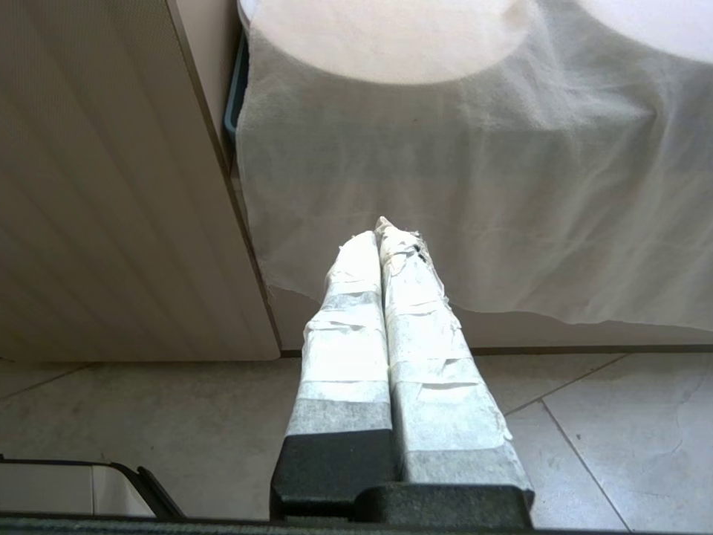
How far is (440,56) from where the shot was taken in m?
0.351

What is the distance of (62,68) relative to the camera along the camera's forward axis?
0.277 meters

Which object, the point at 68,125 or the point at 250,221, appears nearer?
the point at 68,125

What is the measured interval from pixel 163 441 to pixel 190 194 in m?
0.438

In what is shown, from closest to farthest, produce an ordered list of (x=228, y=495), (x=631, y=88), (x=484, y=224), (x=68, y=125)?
(x=68, y=125), (x=631, y=88), (x=484, y=224), (x=228, y=495)

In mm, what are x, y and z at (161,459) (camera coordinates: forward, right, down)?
(646, -272, 267)

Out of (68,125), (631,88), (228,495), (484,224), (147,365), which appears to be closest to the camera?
(68,125)

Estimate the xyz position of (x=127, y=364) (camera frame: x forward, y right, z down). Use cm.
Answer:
(72.0, -35.6, 15.1)

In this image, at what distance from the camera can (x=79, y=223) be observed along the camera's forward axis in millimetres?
404

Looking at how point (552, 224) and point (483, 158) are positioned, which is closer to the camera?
point (483, 158)

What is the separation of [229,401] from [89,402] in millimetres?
211

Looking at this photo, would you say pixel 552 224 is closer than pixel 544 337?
Yes

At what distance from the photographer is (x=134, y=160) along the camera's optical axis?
343mm

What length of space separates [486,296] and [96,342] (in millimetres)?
502

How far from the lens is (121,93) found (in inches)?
11.59

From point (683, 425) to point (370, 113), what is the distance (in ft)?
2.124

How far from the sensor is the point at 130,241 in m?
0.429

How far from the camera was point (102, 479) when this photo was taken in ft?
1.350

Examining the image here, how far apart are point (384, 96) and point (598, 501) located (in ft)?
1.929

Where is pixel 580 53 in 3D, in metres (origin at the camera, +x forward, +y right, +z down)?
(0.375, 0.174, -0.167)

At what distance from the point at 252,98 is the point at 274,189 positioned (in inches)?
2.91

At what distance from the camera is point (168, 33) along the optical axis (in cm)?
26.4

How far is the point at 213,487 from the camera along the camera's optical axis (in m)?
0.627
